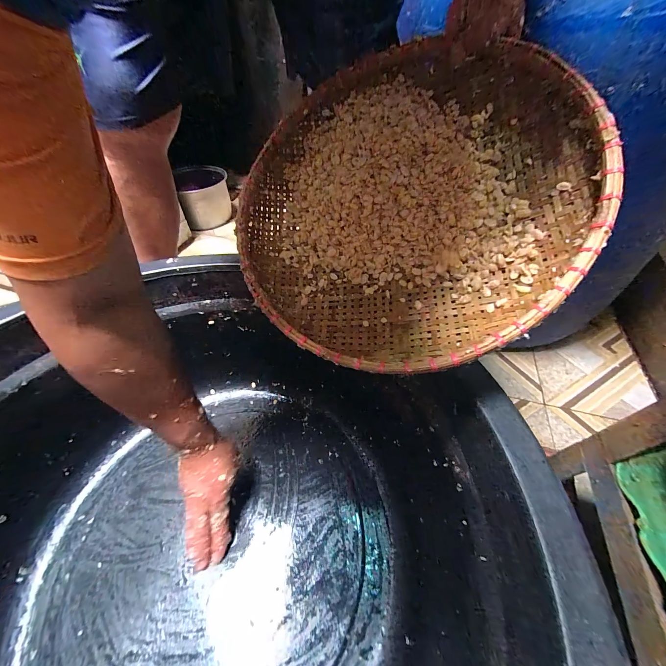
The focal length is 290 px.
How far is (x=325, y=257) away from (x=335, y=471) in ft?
1.162

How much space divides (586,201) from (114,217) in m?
0.397

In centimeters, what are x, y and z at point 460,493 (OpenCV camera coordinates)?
(13.4, 16.9, 30.1)

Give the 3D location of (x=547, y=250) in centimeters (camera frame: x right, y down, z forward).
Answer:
(20.1, -7.7, 26.8)

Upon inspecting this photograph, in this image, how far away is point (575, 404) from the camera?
57.4cm

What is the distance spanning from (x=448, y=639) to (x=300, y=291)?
1.236 feet

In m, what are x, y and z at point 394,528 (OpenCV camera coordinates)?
(0.091, 0.286, 0.418)

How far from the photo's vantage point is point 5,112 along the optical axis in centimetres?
15.3

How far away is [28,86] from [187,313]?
13.76 inches

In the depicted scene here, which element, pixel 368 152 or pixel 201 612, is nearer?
pixel 368 152

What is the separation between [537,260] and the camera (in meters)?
0.271

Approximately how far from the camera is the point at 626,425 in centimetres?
31.6

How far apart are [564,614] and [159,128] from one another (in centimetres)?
74.2

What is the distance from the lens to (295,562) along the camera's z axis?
0.404 metres

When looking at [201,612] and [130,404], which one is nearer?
[130,404]

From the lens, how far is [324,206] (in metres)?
0.344

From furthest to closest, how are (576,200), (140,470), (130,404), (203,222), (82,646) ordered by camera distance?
(203,222) > (140,470) > (82,646) > (130,404) > (576,200)

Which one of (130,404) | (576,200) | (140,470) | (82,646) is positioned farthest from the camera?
(140,470)

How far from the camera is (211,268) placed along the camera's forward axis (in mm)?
458

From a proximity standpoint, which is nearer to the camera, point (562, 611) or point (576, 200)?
point (562, 611)

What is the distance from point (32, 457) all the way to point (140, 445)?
0.452ft

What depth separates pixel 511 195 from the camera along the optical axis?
297mm

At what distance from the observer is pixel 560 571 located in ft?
0.644
